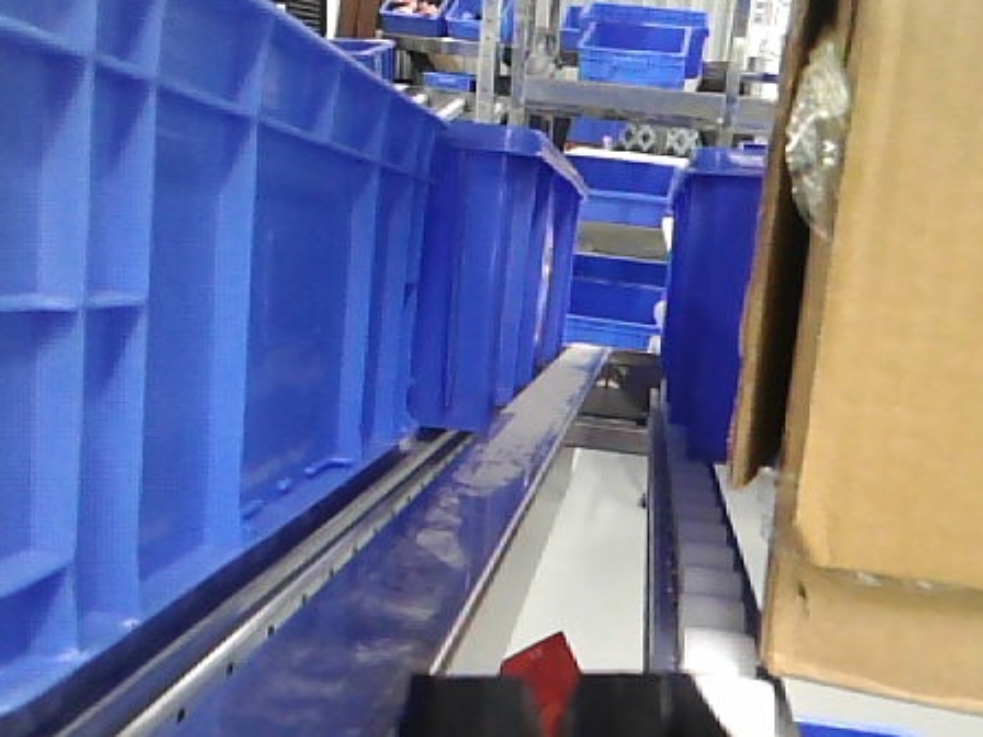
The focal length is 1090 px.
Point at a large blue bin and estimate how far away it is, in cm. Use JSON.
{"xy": [496, 240], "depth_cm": 59.7}
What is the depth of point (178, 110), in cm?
27.9
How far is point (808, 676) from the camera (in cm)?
30.0
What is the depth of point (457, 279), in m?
0.597
